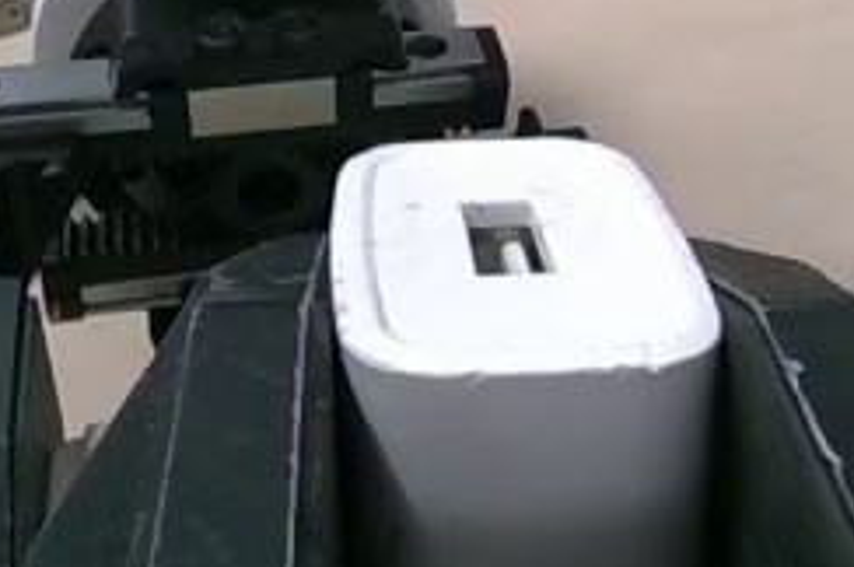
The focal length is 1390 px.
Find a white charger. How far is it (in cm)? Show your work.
Pixel: (526, 316)
Opposite edges: (363, 543), (699, 533)
Apparent size = √((699 − 363)² + (543 − 533)²) = 336 px
Physical size ≈ 1.9 cm
Distance = focal length × physical size ÷ apparent size = 1390 × 1.9 ÷ 336 = 7.9 cm
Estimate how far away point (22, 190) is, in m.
0.16
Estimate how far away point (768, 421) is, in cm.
7.1
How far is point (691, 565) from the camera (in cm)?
7.8
